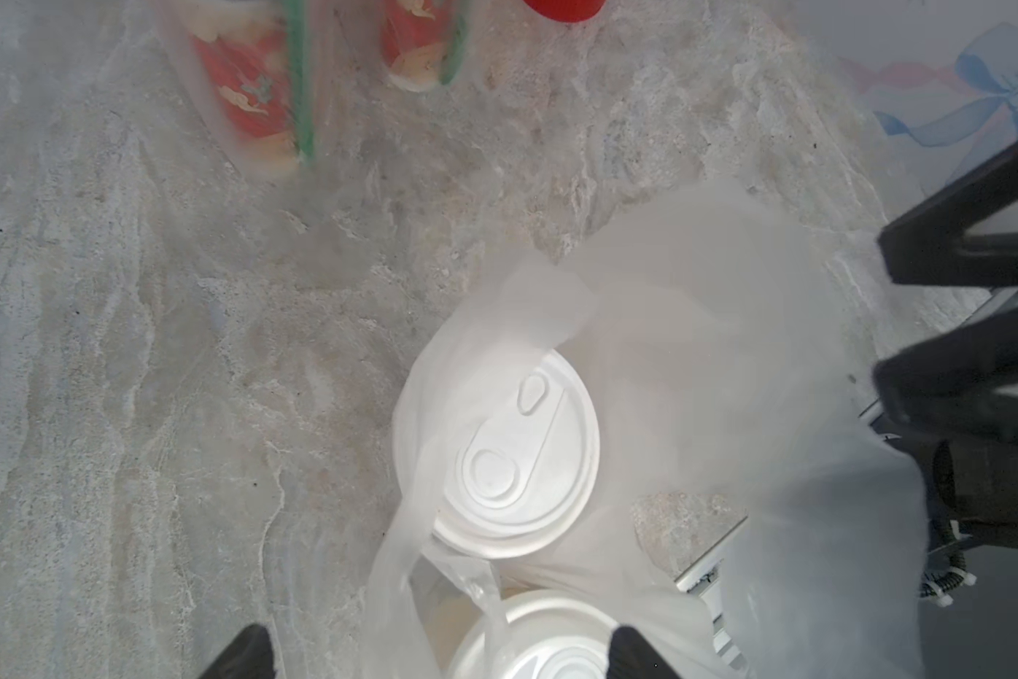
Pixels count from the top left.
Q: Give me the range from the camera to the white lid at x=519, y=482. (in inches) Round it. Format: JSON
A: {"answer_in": 8}
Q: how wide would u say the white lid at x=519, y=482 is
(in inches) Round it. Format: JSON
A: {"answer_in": 2}
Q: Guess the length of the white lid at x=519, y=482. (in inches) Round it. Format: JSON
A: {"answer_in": 3}
